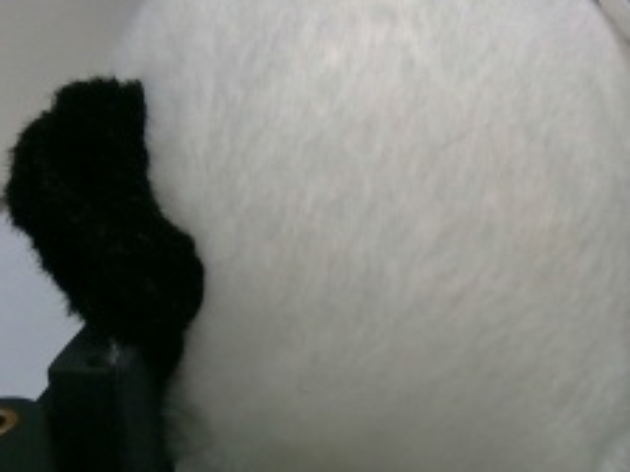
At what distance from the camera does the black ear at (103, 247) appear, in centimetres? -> 9 centimetres.
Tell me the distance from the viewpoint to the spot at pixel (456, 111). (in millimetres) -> 87 millimetres.
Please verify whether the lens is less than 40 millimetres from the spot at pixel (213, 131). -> No.
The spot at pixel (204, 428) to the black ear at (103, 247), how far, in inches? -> 1 inch.
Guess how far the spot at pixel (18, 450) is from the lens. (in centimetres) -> 6 centimetres.
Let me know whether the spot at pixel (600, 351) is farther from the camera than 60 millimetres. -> Yes.
